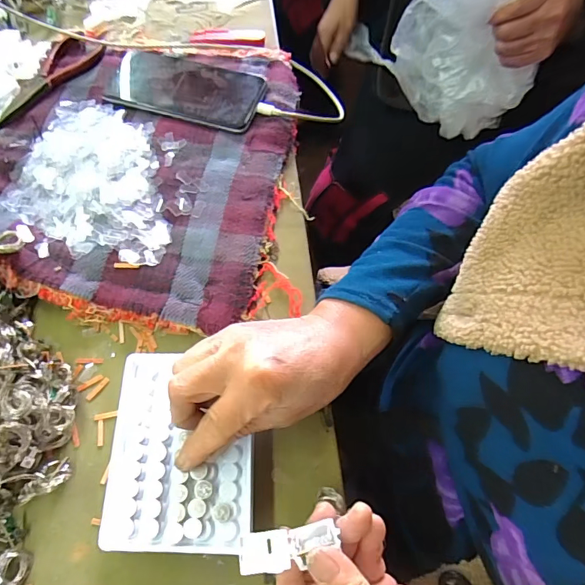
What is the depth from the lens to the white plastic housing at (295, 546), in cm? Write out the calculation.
Edge pixels: (238, 560), (340, 539)
Physical size across the line of sight ≈ 5.7 cm
Apparent size = √((340 − 238)² + (560 − 539)²) = 104 px
Focal length ≈ 430 px
Distance from the camera = focal length × physical size / apparent size = 430 × 5.7 / 104 = 23.6 cm
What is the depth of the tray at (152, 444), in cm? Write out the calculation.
Edge pixels: (174, 354), (174, 554)
Physical size across the line of sight ≈ 13.6 cm
Apparent size = 554 − 354 = 200 px
Distance from the camera = focal length × physical size / apparent size = 430 × 13.6 / 200 = 29.2 cm
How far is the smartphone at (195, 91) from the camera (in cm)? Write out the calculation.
Edge pixels: (117, 70), (258, 105)
Physical size across the line of sight ≈ 14.8 cm
Apparent size = √((258 − 117)² + (105 − 70)²) = 145 px
Distance from the camera = focal length × physical size / apparent size = 430 × 14.8 / 145 = 43.9 cm
